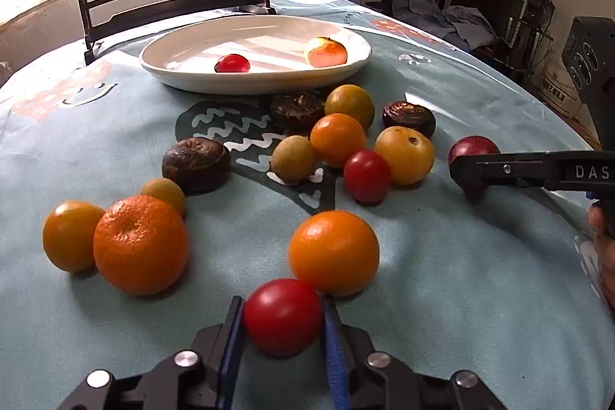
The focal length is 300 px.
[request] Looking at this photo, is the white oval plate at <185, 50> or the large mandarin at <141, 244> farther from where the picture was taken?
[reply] white oval plate
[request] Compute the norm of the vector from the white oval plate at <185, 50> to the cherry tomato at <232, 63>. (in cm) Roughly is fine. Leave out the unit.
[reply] 14
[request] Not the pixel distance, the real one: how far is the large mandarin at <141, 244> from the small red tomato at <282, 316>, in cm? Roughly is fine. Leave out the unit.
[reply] 6
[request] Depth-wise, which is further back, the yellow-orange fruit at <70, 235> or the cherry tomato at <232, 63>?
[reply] cherry tomato
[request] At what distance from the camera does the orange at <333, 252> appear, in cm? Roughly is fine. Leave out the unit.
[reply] 11
